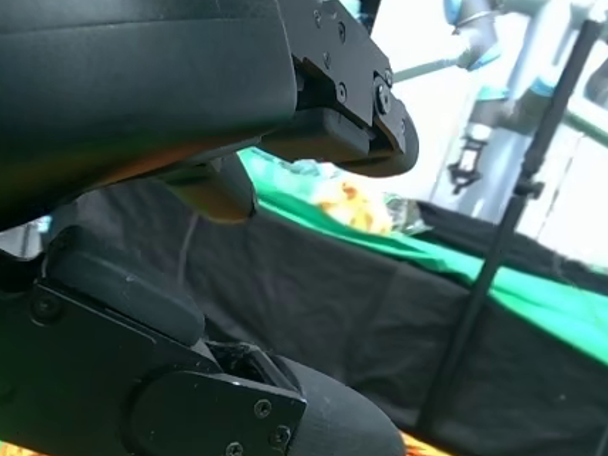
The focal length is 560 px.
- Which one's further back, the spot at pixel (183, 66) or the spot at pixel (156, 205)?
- The spot at pixel (156, 205) is farther.
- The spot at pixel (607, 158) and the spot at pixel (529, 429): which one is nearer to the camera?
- The nearer one is the spot at pixel (529, 429).
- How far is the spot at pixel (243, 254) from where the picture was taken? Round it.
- I'd estimate 39 inches.
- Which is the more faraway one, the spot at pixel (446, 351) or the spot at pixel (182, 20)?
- The spot at pixel (446, 351), by depth.
